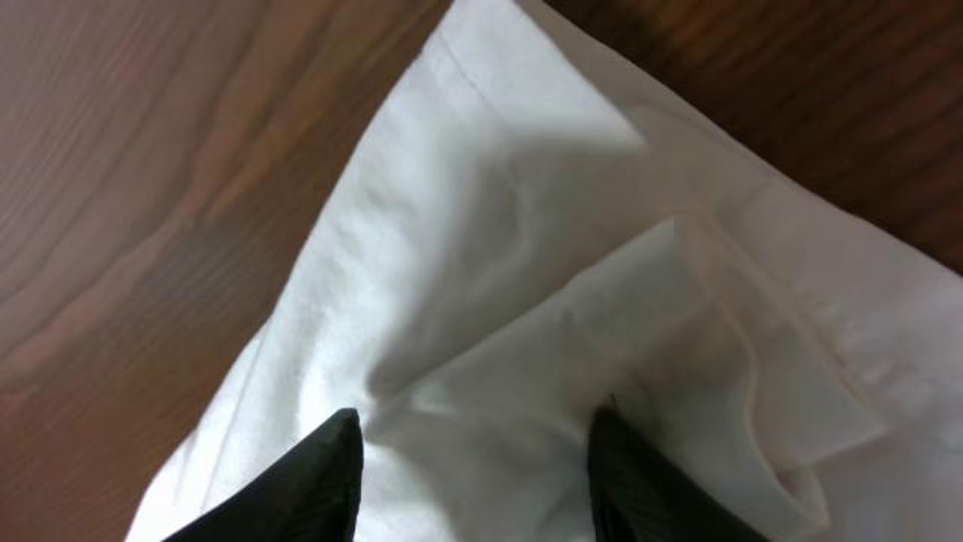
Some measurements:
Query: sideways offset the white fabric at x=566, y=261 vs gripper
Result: right 1.8cm
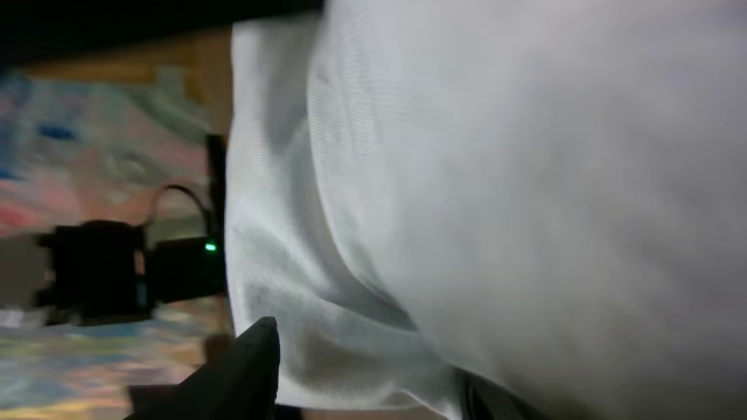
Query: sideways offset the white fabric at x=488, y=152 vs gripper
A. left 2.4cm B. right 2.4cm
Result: B.
